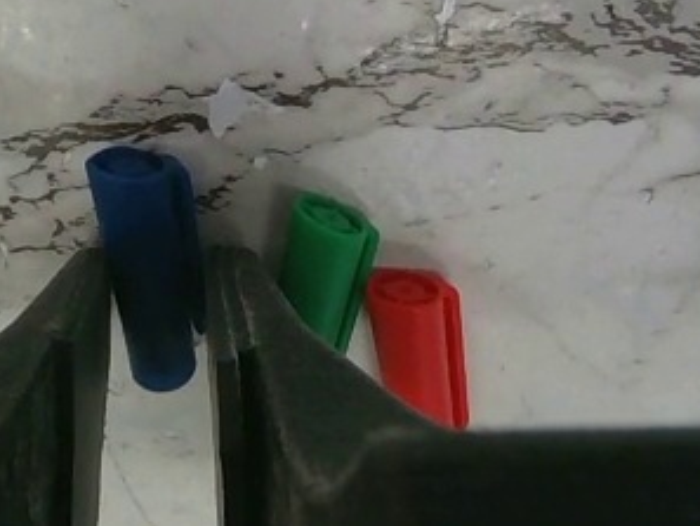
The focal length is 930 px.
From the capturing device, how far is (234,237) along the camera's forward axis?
148 mm

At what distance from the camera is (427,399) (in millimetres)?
160

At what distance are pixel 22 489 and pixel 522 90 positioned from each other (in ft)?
0.310

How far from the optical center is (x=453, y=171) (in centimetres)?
14.5

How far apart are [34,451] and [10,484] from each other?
1.1cm

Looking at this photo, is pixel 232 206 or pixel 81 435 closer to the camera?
pixel 81 435

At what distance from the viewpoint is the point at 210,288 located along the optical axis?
12.5 centimetres

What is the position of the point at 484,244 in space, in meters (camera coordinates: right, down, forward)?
(0.021, -0.003, 0.153)

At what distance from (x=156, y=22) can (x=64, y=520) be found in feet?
0.224

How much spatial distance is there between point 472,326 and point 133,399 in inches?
2.37

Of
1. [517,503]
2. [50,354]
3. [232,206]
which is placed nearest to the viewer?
[517,503]

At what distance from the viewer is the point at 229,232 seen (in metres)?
0.147

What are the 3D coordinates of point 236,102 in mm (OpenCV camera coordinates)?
(-17, -24, 135)

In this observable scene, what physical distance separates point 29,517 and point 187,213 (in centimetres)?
7.2

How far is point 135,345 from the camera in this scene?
151 mm

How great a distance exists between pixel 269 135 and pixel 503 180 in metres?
0.037

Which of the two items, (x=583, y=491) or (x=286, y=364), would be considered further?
(x=286, y=364)

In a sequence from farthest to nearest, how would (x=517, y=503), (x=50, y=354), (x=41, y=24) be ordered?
(x=41, y=24), (x=50, y=354), (x=517, y=503)

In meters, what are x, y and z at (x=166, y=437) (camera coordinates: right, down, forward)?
(-0.034, 0.032, 0.171)

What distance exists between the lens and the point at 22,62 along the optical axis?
127 millimetres

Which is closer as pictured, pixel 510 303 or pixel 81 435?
pixel 81 435

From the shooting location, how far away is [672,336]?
0.167 m

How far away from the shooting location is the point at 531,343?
166mm
